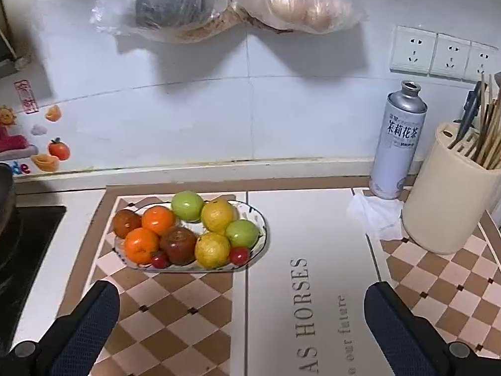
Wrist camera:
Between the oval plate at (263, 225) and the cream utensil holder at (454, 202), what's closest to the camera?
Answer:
the cream utensil holder
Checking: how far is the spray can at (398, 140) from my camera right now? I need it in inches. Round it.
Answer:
about 20 inches
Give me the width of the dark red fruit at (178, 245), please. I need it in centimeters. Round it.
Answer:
about 6 centimeters
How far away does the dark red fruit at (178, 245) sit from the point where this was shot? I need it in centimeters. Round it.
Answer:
about 48 centimeters
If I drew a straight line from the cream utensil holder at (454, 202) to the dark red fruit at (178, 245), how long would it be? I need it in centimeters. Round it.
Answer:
about 46 centimeters
